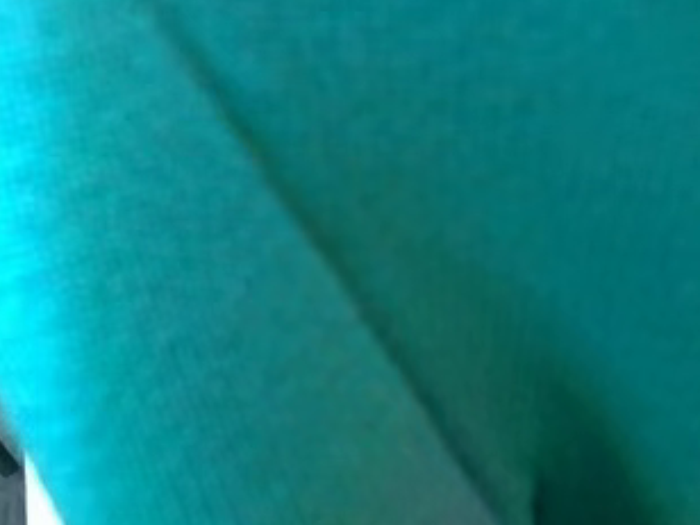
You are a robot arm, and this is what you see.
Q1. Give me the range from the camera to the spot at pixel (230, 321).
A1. 52 millimeters.

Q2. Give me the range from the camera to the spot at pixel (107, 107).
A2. 52 millimeters.

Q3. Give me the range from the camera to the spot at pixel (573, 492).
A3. 62 millimeters.

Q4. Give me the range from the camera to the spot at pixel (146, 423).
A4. 51 millimeters.

